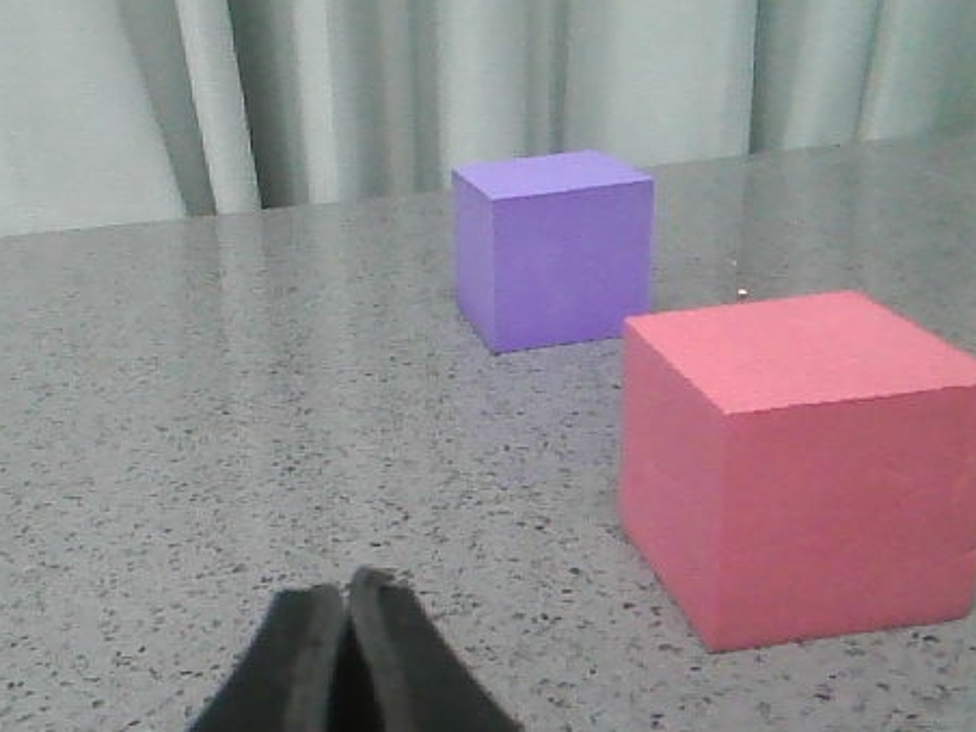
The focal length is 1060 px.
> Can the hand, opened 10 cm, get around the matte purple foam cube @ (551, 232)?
yes
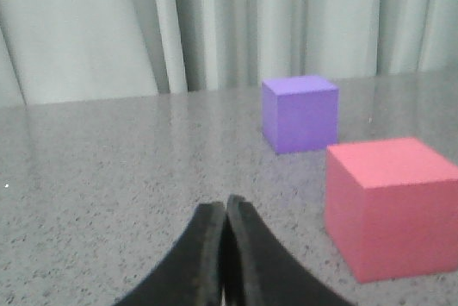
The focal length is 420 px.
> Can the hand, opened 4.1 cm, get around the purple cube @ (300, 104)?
no
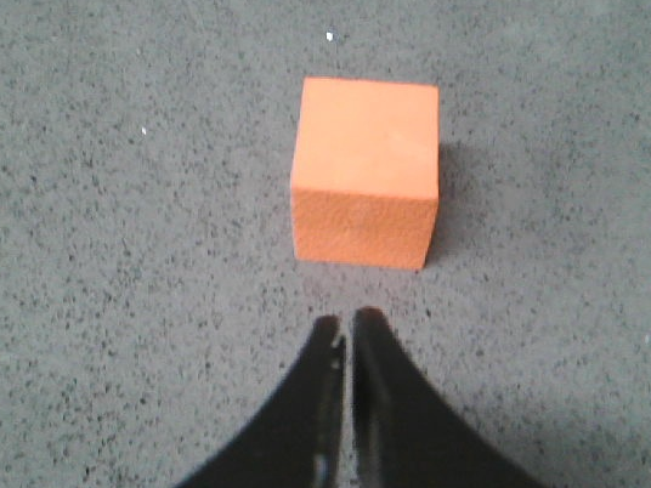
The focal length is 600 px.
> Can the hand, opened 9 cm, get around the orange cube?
yes
